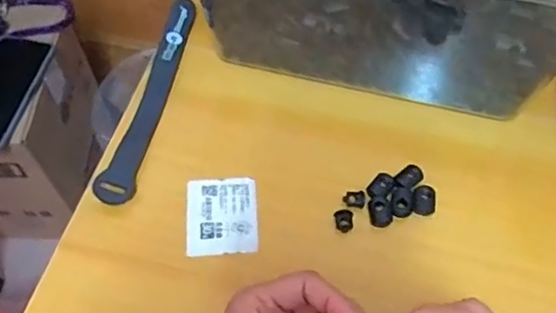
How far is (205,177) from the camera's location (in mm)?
431

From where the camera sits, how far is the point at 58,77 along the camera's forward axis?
0.792 metres

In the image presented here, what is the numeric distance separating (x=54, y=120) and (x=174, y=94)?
394 mm

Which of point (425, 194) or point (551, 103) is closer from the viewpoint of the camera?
point (425, 194)

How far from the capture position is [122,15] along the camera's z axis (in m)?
0.964

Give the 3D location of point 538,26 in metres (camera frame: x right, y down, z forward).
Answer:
(0.180, -0.090, 0.404)

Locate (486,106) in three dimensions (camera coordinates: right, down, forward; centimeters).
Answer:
(15.9, -3.8, 44.2)

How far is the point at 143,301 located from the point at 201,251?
0.163 ft

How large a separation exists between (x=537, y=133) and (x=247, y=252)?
0.246 m

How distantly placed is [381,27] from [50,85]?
52.1 centimetres

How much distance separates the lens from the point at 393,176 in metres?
0.425

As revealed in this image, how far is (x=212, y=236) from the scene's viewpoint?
1.324 ft

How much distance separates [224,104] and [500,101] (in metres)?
0.217

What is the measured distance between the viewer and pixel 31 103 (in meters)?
0.738

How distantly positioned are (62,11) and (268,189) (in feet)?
1.801

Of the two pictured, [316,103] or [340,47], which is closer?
[340,47]

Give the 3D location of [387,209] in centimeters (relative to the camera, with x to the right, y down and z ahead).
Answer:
(7.7, 3.8, 40.9)

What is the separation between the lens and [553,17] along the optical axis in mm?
396

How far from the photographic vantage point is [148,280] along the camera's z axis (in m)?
0.383

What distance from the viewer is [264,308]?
0.325m

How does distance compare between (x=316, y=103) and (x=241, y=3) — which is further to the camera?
(x=316, y=103)

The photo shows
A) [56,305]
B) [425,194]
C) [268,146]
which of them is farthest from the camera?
[268,146]

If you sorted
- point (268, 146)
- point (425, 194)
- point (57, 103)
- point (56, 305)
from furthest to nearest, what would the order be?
point (57, 103)
point (268, 146)
point (425, 194)
point (56, 305)
